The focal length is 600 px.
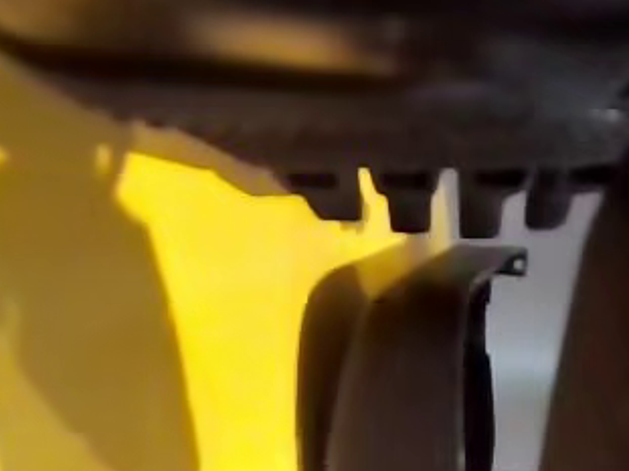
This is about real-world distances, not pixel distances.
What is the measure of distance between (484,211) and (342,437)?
0.078 metres

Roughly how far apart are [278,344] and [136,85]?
0.098m

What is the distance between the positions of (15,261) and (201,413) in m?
0.047

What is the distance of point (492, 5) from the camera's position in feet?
0.148

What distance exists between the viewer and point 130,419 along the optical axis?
0.327ft

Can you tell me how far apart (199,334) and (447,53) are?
0.277 ft

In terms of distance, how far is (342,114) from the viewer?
6.0cm

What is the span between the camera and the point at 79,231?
0.311ft

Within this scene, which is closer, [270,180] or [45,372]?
[45,372]

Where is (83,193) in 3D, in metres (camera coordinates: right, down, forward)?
(-0.032, -0.006, 0.097)

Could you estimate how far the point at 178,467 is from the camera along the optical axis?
10.9 cm

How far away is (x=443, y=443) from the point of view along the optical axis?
5.56 inches

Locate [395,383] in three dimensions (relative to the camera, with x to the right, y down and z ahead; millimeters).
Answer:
(21, 38, 153)

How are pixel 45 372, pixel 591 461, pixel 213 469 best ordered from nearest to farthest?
1. pixel 591 461
2. pixel 45 372
3. pixel 213 469

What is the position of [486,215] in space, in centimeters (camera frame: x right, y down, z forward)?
(3.1, -0.4, 10.8)

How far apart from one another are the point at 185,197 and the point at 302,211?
0.168 ft

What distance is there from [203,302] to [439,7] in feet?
0.285

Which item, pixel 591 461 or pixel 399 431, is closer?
pixel 591 461

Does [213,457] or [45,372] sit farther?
[213,457]

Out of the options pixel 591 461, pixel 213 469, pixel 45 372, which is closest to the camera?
pixel 591 461

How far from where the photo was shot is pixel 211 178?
0.129 metres

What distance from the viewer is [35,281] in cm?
8.6

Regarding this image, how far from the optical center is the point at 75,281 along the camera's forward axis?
3.67 inches
